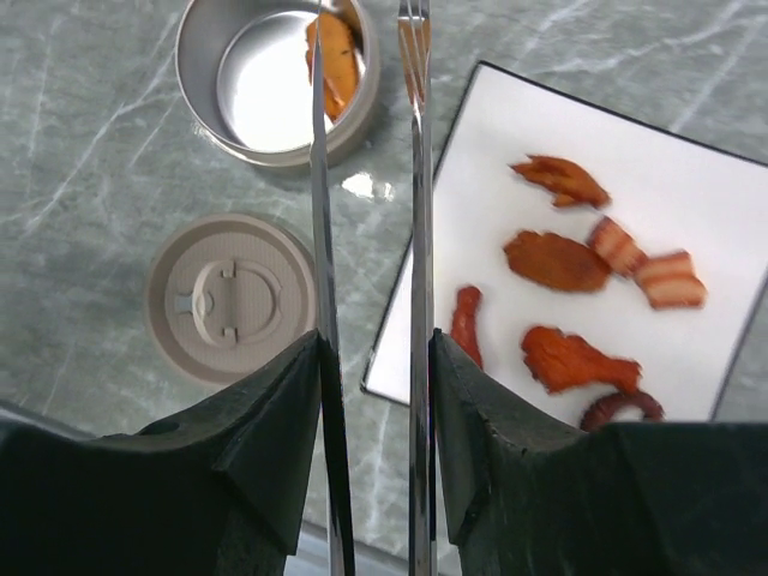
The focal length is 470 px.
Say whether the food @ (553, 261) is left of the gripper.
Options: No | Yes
No
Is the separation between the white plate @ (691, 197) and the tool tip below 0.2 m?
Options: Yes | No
No
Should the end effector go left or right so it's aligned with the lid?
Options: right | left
left
